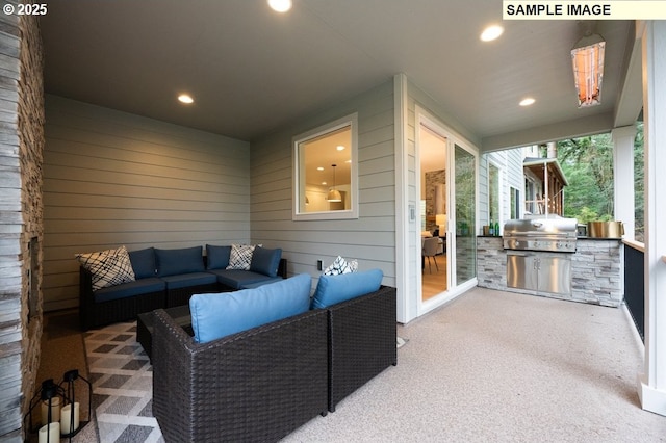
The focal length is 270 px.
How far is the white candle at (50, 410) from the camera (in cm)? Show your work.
Edges: (50, 398), (50, 422)
True size ≈ 13.2 cm
Size in the image = 422 − 398 = 24 px
Depth = focal length × true size / size in the image = 270 × 13.2 / 24 = 148.5 cm
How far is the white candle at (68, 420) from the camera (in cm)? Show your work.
Edges: (68, 403), (68, 434)
True size ≈ 16.3 cm
Size in the image = 434 − 403 = 31 px
Depth = focal length × true size / size in the image = 270 × 16.3 / 31 = 142.0 cm
